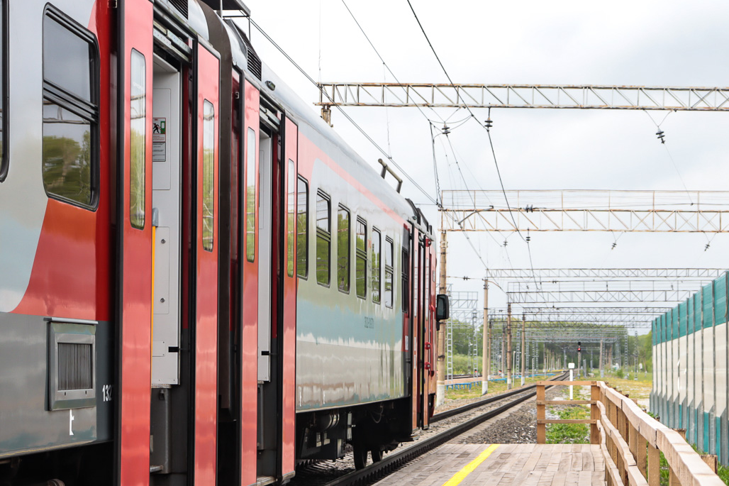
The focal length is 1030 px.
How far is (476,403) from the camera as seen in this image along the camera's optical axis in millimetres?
41522

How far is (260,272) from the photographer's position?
28.4 ft

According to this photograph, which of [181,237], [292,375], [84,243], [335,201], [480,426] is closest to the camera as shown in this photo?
[84,243]

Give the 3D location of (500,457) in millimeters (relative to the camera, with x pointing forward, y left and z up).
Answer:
(15119, -2002, -3161)

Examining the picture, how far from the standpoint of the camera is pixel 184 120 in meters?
7.01

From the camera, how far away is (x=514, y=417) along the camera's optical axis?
3484 cm

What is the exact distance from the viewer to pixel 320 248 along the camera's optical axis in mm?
10445

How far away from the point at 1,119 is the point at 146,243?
1590mm

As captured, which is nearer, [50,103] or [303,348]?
[50,103]

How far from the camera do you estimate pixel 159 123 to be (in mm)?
6925

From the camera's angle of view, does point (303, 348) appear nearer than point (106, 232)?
No

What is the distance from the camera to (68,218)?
16.8 ft

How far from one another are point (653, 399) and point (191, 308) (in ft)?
104

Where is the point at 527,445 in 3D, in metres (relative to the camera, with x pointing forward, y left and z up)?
(16.92, -2.69, -3.35)

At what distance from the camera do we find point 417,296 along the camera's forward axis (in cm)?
1674

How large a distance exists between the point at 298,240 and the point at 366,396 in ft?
12.4

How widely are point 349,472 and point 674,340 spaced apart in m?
15.4

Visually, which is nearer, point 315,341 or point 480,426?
point 315,341

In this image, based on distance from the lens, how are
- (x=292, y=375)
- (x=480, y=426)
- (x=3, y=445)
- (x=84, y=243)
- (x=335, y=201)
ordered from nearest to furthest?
(x=3, y=445)
(x=84, y=243)
(x=292, y=375)
(x=335, y=201)
(x=480, y=426)

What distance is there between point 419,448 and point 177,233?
1261cm

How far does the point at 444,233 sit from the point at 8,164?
112ft

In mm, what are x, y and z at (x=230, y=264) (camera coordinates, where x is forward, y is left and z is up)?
(7595, 977, -161)

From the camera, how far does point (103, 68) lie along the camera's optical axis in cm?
570
